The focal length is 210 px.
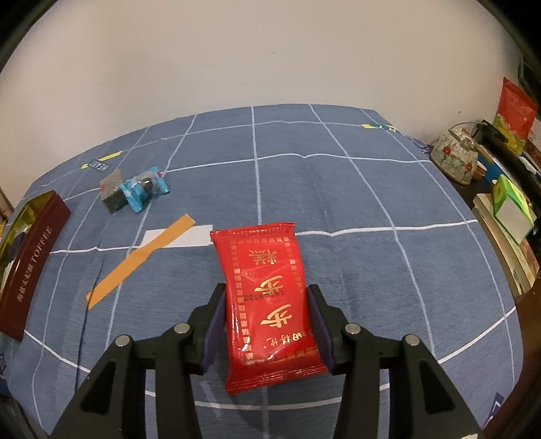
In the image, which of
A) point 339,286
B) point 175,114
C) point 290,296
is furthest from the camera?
point 175,114

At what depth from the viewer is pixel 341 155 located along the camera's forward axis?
0.25 m

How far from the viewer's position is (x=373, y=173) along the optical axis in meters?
0.23

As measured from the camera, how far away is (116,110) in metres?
0.35

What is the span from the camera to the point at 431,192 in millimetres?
201

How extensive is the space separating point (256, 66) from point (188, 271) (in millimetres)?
418

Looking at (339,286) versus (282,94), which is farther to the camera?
(282,94)

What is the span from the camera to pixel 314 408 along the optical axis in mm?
88

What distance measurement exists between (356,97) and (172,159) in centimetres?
42.3

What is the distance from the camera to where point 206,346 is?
0.229 ft

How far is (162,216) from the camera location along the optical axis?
0.20 metres

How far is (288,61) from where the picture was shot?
32.2cm

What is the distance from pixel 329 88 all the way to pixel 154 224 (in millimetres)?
441

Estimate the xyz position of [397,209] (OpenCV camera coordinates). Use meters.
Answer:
(0.136, -0.025, 0.185)

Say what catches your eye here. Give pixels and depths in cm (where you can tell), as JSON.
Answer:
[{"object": "blue grid cloth", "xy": [372, 203], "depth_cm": 19.2}, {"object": "floral teapot", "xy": [455, 157]}]

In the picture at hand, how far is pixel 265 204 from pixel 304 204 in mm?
37

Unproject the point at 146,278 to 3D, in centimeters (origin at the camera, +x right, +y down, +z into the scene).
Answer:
(-10.0, 3.8, 15.1)

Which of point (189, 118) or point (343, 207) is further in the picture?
point (189, 118)
